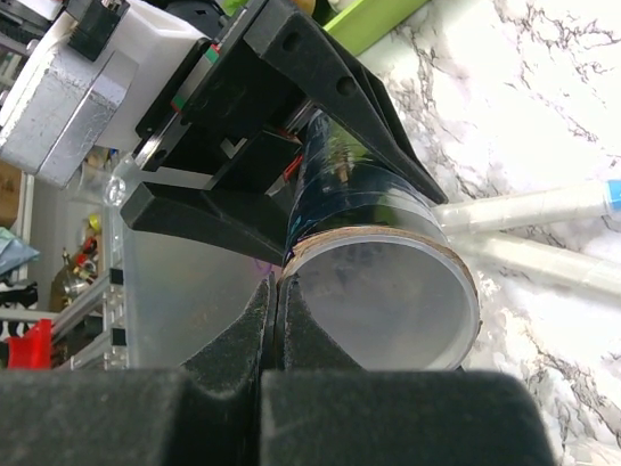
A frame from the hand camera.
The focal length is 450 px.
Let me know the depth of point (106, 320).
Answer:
810mm
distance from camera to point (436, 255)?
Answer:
147mm
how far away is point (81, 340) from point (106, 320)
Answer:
111mm
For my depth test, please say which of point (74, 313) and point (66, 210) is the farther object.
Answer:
point (66, 210)
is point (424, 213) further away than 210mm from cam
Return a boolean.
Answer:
false
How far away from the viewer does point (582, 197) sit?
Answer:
309mm
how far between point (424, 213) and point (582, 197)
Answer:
200mm
